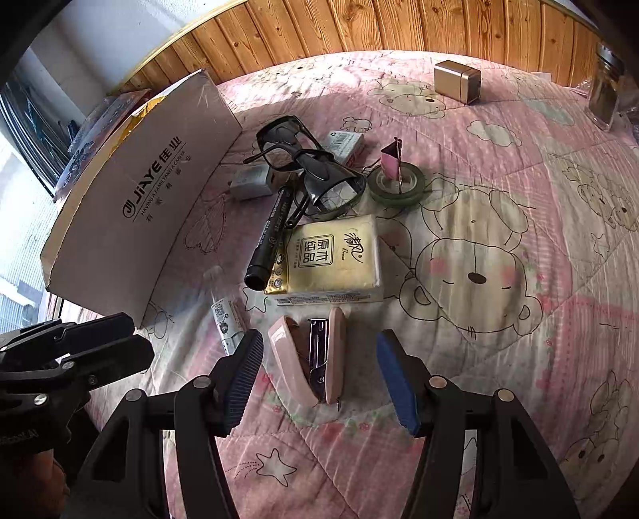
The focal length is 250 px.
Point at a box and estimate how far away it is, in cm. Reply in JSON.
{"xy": [329, 262], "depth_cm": 15.0}
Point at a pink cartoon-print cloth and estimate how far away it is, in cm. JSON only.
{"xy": [511, 272], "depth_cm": 13.4}
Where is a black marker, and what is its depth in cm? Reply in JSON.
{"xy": [260, 265], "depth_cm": 13.5}
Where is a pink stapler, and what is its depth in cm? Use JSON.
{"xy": [314, 381], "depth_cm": 12.9}
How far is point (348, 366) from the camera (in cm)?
14.3
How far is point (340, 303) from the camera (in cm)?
16.2
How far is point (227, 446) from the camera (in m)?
0.14
